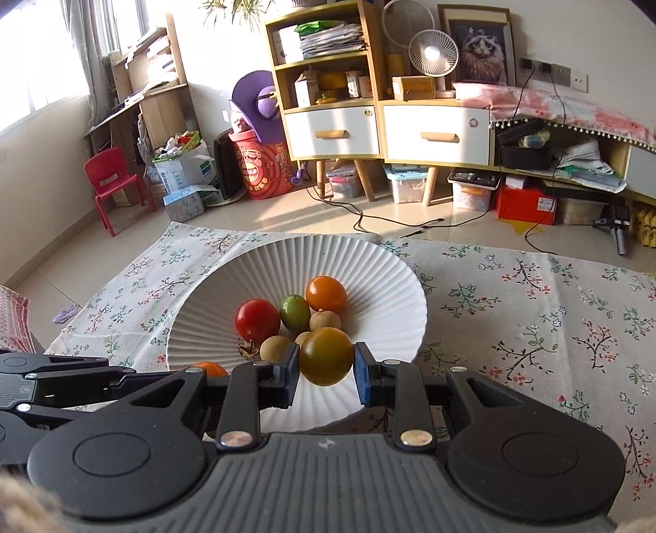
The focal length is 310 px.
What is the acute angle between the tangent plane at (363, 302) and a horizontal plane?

roughly 24 deg

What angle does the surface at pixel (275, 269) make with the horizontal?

roughly 27 deg

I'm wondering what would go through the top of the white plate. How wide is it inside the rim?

roughly 19 cm

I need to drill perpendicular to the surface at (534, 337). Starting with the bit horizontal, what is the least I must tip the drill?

roughly 90 deg

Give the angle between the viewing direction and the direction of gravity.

roughly 54 deg

